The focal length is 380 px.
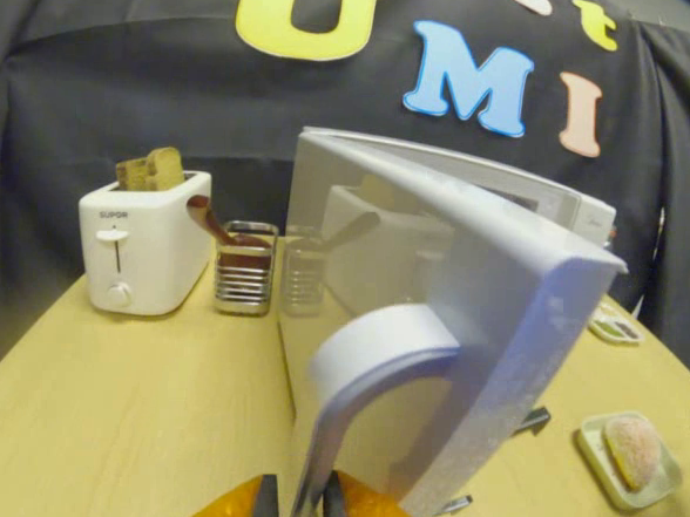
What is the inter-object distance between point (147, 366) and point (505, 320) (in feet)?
1.203

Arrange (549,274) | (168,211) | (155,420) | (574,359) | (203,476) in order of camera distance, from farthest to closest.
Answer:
(574,359) > (168,211) > (155,420) > (203,476) > (549,274)

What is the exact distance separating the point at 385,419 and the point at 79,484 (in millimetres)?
255

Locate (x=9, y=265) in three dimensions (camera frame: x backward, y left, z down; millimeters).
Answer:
(-600, 747, -27)

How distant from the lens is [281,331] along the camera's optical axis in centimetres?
43.3

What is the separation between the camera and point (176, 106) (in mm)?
684

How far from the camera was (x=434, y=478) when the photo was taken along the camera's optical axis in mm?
110

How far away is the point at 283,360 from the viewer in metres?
0.399

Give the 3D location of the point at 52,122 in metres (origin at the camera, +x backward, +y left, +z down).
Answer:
(-0.579, 0.602, -0.378)

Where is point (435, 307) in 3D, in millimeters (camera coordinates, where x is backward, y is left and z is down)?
(-114, -29, 17)

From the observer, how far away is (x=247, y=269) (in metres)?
0.458

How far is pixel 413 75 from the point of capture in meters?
0.848

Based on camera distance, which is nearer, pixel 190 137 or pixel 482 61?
pixel 190 137

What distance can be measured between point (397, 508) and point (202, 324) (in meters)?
0.388

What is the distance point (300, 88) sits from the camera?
30.49 inches

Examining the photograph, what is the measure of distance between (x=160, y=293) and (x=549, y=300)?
428 mm

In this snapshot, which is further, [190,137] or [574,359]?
[190,137]

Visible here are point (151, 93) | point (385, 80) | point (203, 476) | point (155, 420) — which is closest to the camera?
point (203, 476)

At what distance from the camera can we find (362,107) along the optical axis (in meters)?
0.844

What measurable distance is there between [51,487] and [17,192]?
2.501 feet

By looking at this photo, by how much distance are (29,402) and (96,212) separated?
245mm

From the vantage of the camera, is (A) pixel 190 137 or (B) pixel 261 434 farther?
(A) pixel 190 137

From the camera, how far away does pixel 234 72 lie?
70.0 centimetres
